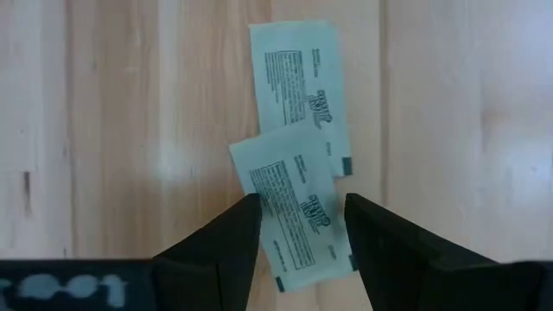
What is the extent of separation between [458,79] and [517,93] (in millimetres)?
26

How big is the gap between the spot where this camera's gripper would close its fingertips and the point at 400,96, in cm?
5.8

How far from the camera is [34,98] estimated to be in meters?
0.10

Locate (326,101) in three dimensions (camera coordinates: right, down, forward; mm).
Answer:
(18, -22, 107)

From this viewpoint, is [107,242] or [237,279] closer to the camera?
[237,279]

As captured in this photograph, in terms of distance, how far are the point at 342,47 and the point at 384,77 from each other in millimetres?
21

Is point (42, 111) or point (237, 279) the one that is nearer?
point (237, 279)

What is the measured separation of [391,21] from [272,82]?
5.4 centimetres

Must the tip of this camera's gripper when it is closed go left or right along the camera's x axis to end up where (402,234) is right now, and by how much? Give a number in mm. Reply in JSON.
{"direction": "right", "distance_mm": 21}

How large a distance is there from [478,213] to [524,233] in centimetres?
2.2

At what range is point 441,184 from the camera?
4.42 inches

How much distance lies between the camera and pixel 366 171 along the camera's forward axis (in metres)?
0.11

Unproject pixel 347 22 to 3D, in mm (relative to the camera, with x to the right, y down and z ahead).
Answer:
(27, -53, 109)

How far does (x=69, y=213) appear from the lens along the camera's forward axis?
0.10 metres

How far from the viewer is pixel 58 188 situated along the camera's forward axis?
0.335ft

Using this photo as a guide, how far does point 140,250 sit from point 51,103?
64 mm

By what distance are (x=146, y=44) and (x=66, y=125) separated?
42 millimetres

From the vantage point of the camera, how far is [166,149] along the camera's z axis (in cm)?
10.5

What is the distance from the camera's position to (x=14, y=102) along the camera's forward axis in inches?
3.97

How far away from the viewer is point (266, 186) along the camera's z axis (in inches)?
4.17

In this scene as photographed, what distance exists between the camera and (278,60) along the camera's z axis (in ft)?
0.35

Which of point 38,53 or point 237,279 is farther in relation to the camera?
point 38,53

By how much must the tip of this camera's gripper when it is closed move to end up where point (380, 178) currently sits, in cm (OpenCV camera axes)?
(3.0, -1.1, 0.1)

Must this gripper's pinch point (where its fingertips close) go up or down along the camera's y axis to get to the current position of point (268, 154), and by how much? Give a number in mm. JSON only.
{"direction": "up", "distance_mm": 21}

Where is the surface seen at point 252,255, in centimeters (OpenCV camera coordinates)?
(-0.8, 3.2, 9.1)
